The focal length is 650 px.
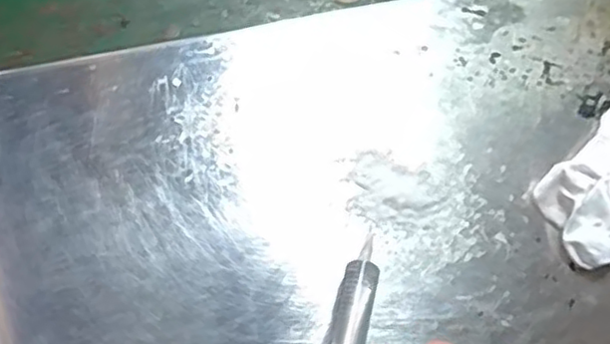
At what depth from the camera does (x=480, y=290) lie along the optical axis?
1.122 feet

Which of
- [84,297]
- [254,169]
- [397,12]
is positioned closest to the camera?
[84,297]

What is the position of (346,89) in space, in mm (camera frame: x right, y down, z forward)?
(20, -44, 372)

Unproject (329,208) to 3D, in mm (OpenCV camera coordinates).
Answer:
(11, 20, 347)

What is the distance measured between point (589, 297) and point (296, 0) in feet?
0.769

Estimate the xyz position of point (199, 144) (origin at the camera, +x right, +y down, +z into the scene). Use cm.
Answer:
(-5.8, -1.5, 35.3)

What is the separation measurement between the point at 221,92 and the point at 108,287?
12.4 centimetres

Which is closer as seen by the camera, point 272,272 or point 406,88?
point 272,272

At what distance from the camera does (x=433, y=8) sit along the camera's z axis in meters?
0.391

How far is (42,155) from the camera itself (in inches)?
13.37

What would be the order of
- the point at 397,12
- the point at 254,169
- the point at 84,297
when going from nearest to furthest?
1. the point at 84,297
2. the point at 254,169
3. the point at 397,12

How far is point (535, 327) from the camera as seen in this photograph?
340mm

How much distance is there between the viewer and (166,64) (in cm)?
36.5

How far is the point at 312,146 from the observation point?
0.359 m

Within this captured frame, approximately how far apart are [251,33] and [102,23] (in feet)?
0.326

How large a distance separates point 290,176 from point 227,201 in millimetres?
36

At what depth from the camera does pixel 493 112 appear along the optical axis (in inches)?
14.74

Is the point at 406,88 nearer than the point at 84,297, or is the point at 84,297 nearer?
the point at 84,297

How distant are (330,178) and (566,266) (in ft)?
0.408

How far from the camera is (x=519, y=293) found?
0.344 meters

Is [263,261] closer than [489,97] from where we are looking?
Yes

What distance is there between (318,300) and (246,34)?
155 mm

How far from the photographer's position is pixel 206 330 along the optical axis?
1.049 ft
